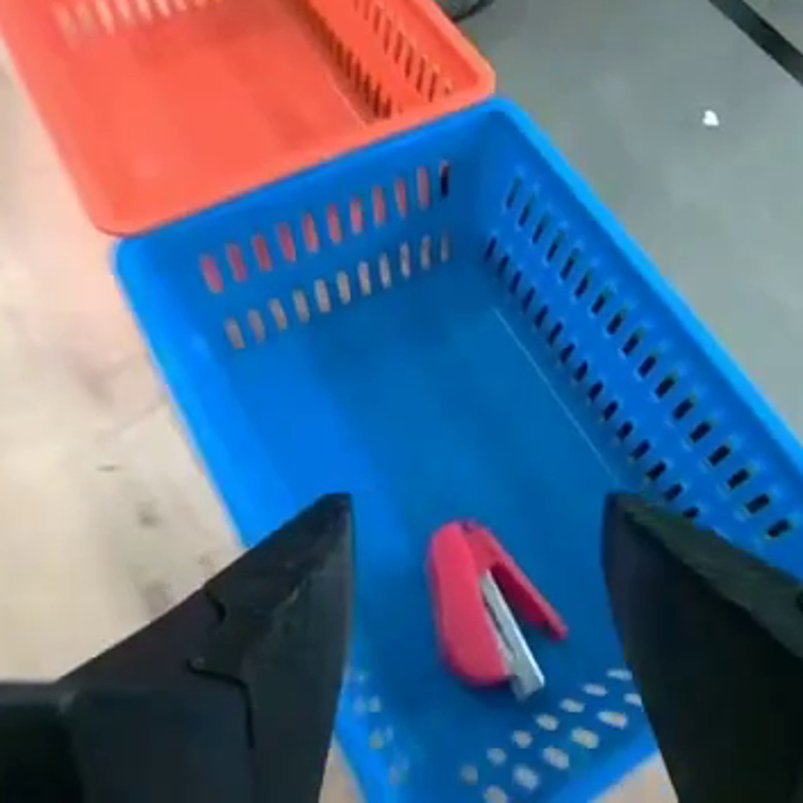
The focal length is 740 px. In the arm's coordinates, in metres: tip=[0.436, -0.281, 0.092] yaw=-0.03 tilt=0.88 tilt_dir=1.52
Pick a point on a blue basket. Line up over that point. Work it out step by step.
Blue basket: at (676, 460)
Spot straight below the gripper: (455, 632)
Gap right in the image ≈ 0.057 m
Gap up in the image ≈ 0.042 m
Image right, in the arm's axes = (cos(yaw), sin(yaw)) = (cos(-0.03), sin(-0.03)) = (1.000, -0.030)
Image up, in the arm's axes = (-sin(yaw), cos(yaw)) = (0.030, 1.000)
Move = gap right × image right + gap up × image up = 0.057 × (1.000, -0.030) + 0.042 × (0.030, 1.000) = (0.058, 0.040) m
New position = tip + move = (0.436, -0.281) + (0.058, 0.040) = (0.494, -0.241) m
Distance to move = √(0.058² + 0.040²) = 0.070 m
Already lined up (within 0.02 m)? 0.070 ≥ 0.02, so no
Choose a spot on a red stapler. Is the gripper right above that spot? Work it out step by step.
Red stapler: at (478, 603)
Spot straight below the gripper: (455, 632)
Gap right in the image ≈ 0.006 m
Gap up in the image ≈ 0.006 m
Image right, in the arm's axes = (cos(yaw), sin(yaw)) = (cos(-0.03), sin(-0.03)) = (1.000, -0.030)
Image up, in the arm's axes = (-sin(yaw), cos(yaw)) = (0.030, 1.000)
Move = gap right × image right + gap up × image up = 0.006 × (1.000, -0.030) + 0.006 × (0.030, 1.000) = (0.006, 0.006) m
New position = tip + move = (0.436, -0.281) + (0.006, 0.006) = (0.442, -0.275) m
Distance to move = √(0.006² + 0.006²) = 0.008 m
Lined up (within 0.02 m)? 0.008 < 0.02, so yes
